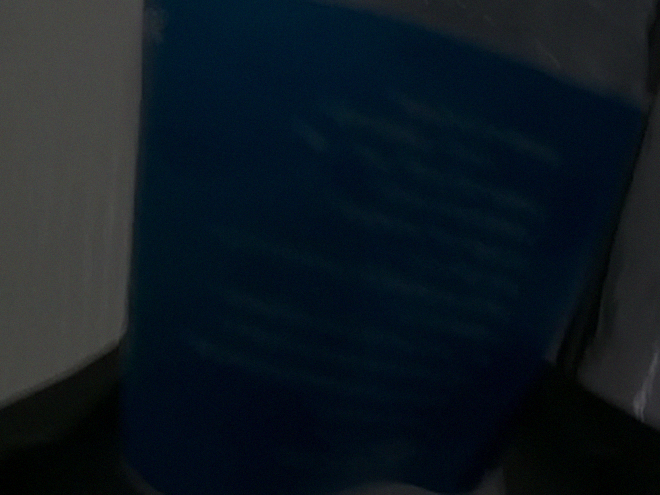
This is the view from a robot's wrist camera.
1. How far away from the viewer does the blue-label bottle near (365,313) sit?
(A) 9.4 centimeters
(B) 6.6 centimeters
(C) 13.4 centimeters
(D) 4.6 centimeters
A
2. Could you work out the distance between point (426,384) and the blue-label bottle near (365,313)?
1.6 centimeters.
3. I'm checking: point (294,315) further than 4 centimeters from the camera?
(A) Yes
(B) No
A
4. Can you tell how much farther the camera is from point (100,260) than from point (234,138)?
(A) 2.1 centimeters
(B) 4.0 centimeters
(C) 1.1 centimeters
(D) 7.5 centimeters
D
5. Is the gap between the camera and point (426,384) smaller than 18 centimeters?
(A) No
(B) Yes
B
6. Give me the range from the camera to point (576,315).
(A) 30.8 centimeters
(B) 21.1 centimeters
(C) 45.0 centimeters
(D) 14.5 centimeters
D
